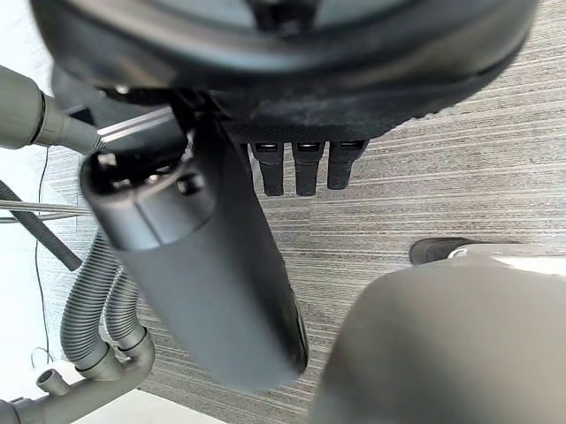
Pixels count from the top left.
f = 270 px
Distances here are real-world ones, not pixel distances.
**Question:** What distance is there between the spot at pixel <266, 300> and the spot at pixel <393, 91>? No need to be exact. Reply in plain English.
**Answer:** I'd say 6 centimetres.

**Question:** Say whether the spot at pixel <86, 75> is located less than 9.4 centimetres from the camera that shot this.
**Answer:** Yes.

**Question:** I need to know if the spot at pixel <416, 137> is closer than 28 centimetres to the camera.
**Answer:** No.

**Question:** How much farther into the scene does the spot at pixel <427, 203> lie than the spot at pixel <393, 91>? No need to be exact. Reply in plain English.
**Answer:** Looks like 49 centimetres.

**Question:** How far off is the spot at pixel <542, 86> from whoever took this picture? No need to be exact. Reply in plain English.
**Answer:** 47 centimetres.

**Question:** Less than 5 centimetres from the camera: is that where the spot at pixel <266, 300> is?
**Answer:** No.

